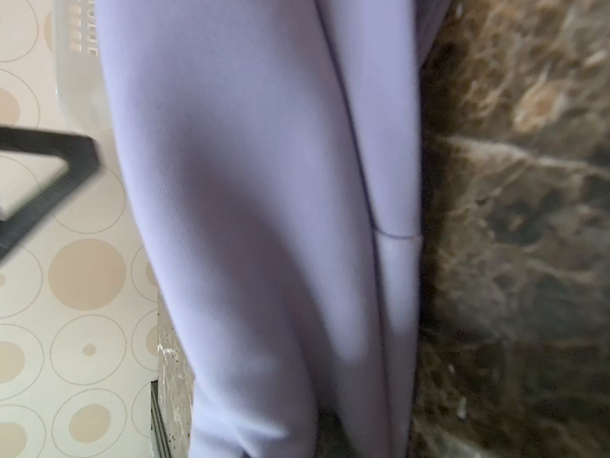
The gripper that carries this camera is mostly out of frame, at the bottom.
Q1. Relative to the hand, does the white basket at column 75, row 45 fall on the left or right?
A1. left

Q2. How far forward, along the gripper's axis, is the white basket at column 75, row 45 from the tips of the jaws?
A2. approximately 0.305 m

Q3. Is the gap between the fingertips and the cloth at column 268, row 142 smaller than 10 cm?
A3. yes

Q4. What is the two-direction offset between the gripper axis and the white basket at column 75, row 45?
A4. 0.205 m left; 0.077 m up

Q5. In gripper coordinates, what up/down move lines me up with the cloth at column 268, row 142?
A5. 0.070 m up

